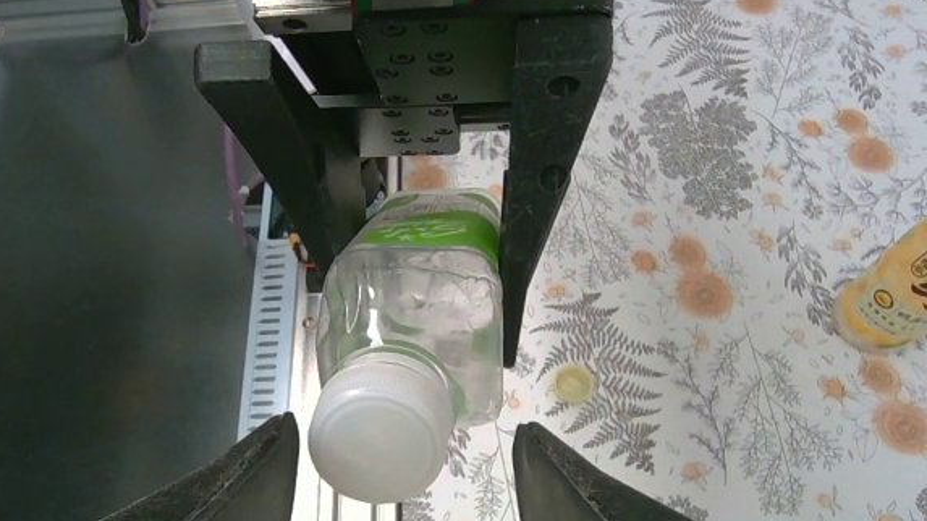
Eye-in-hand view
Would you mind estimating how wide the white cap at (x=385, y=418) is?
3.1 centimetres

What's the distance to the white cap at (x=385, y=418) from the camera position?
14.1 centimetres

